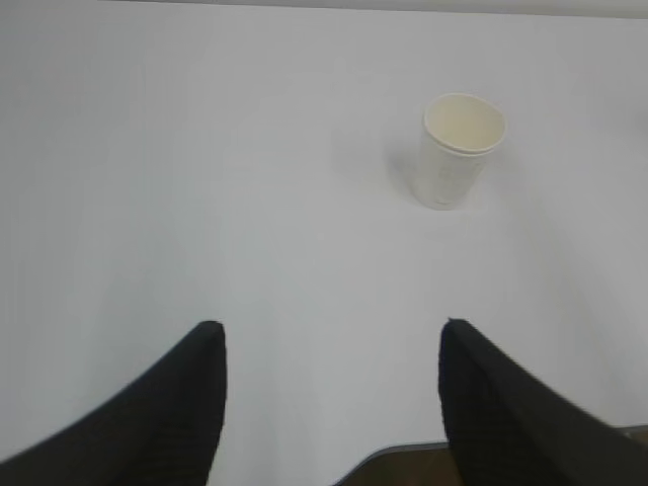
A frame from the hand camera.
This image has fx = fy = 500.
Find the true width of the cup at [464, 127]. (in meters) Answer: 0.060 meters.
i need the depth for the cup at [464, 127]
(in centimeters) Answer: 46.2 centimeters.
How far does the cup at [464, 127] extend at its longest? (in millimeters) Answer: 104 millimeters.
